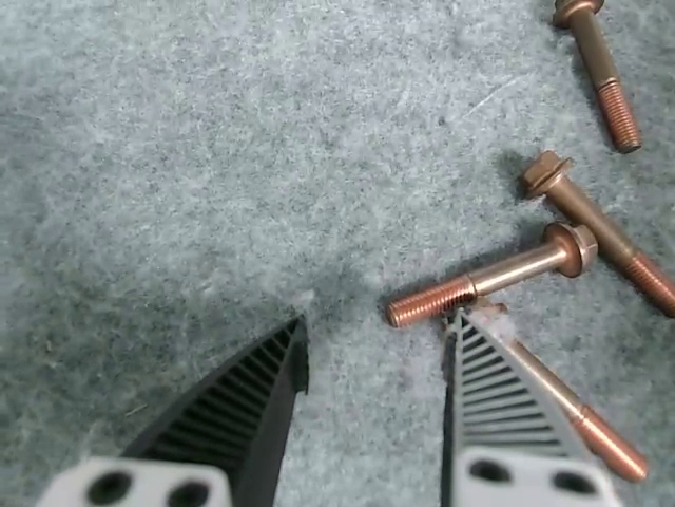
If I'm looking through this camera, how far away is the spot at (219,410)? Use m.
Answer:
0.093 m
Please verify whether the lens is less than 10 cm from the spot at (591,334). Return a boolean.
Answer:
false
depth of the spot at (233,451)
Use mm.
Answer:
85 mm
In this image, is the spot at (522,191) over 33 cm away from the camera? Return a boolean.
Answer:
false
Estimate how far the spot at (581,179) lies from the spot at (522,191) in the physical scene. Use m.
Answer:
0.027 m
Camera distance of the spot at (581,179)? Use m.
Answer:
0.188 m
